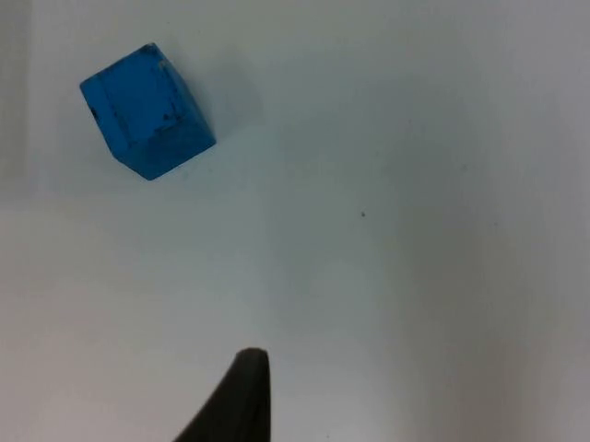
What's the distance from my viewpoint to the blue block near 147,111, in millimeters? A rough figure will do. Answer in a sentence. The depth is 304 millimetres.
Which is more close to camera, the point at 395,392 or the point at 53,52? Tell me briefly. The point at 395,392, by the look of it.
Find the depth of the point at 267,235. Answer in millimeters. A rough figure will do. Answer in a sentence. The point at 267,235 sits about 334 millimetres away.
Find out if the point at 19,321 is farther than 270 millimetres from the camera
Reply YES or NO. YES
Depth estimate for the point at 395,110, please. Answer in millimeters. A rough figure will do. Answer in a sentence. It's roughly 336 millimetres from the lens.
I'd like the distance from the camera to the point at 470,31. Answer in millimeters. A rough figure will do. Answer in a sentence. It's about 337 millimetres away.
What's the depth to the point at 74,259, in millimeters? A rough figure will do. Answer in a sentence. Its depth is about 351 millimetres.
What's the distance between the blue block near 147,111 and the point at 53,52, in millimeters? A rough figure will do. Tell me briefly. Roughly 124 millimetres in a straight line.
